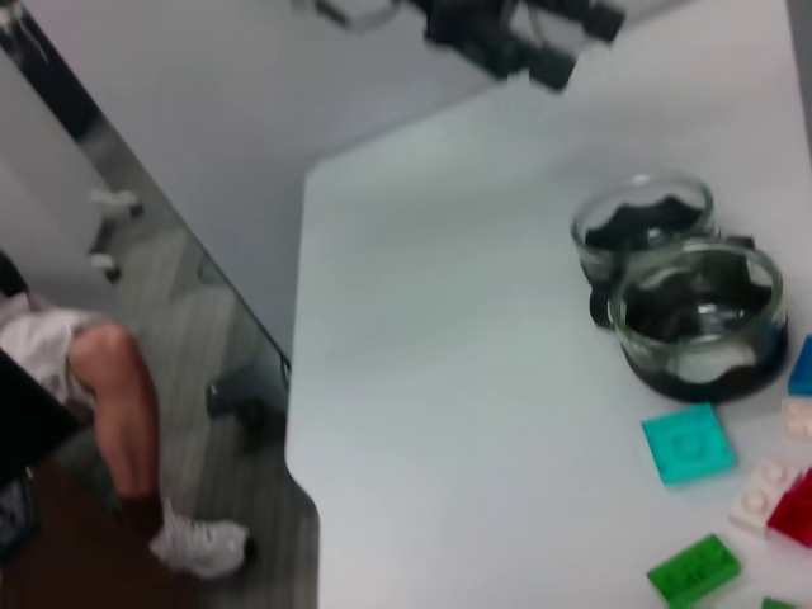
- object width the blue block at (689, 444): 3.2 centimetres
